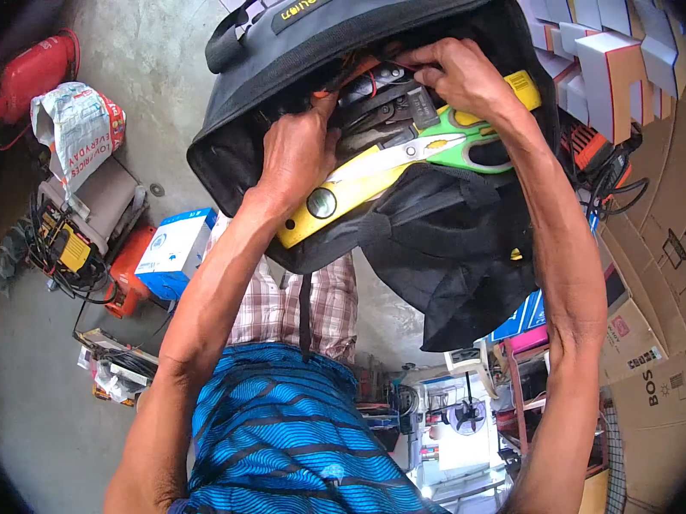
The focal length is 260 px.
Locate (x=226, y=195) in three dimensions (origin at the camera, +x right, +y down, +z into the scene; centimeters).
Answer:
(-13.6, -7.1, 27.9)

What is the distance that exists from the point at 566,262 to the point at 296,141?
0.930 ft

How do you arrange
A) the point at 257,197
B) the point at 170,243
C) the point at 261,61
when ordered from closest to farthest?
the point at 261,61
the point at 257,197
the point at 170,243

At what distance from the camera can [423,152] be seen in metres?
0.254

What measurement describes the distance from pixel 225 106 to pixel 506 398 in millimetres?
3070

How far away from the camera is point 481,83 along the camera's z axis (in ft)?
0.559

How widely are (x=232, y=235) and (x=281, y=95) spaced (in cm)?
18.0

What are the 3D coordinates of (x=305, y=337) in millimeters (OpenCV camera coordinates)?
(-64, 138, 433)

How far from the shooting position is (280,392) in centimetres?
27.2

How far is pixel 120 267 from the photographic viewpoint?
1069 millimetres

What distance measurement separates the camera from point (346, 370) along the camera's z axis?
449mm

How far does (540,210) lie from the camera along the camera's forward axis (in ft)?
0.628

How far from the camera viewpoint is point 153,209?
3.770ft

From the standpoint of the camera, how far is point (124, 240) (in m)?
1.083

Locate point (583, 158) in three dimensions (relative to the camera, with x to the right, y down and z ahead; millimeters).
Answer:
(422, -172, 290)

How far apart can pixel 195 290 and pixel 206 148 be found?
155 mm

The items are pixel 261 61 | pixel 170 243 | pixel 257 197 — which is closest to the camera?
pixel 261 61

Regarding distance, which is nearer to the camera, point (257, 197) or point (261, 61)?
point (261, 61)

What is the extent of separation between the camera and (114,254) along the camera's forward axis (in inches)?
40.78

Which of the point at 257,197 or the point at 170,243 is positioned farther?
the point at 170,243

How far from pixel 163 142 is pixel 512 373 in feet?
7.250

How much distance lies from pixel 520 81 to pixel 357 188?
0.801 feet
